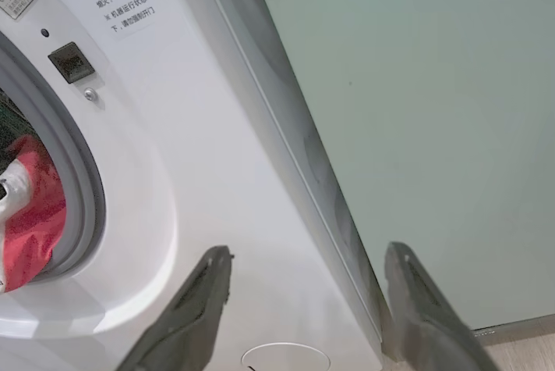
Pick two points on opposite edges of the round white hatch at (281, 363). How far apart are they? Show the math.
Physical size ≈ 11.4 cm
Opposite edges: (241, 363), (330, 363)
Apparent size = 330 − 241 = 89 px
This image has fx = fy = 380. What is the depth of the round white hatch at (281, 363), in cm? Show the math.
Depth = focal length × physical size ÷ apparent size = 380 × 11.4 ÷ 89 = 48.7 cm
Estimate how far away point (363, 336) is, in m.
0.438
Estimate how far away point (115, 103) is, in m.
0.272
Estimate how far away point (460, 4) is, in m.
0.213
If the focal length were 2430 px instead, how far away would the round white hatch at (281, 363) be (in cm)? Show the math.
Depth = focal length × physical size ÷ apparent size = 2430 × 11.4 ÷ 89 = 311.3 cm
